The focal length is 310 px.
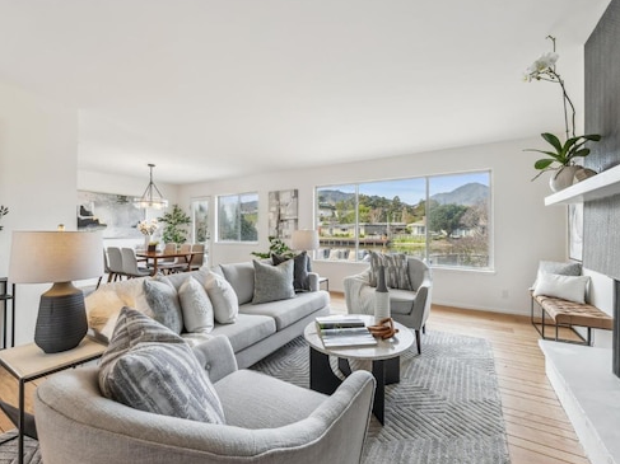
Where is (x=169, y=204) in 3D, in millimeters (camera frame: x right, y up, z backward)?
(-3498, 707, -7845)

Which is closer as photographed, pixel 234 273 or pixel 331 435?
pixel 331 435

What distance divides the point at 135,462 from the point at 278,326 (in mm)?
2089

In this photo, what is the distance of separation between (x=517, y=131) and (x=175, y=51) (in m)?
3.77

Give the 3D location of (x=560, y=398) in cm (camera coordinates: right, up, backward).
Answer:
(168, -111, -198)

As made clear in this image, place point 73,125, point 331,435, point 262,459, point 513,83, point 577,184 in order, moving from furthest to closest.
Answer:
1. point 73,125
2. point 513,83
3. point 577,184
4. point 331,435
5. point 262,459

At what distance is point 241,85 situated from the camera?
104 inches

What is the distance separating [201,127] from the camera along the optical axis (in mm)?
3699

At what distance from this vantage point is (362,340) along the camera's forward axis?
195 centimetres

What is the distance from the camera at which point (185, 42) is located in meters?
2.05

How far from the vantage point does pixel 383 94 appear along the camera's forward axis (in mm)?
2749

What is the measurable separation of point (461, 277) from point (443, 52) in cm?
326

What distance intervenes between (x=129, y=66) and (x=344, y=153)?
9.97 feet

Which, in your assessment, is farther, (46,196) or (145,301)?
(46,196)

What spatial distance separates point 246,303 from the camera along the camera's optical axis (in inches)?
123

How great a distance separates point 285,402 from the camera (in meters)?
1.32

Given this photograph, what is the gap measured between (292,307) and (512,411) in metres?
1.85

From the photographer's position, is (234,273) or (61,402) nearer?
(61,402)

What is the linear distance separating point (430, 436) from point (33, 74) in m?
3.82

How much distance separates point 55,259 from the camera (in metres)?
1.60

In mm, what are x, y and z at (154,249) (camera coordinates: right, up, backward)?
(-2725, -314, -5516)

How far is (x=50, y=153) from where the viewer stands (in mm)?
2935

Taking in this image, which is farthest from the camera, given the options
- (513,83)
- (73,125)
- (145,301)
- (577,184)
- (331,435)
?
(73,125)
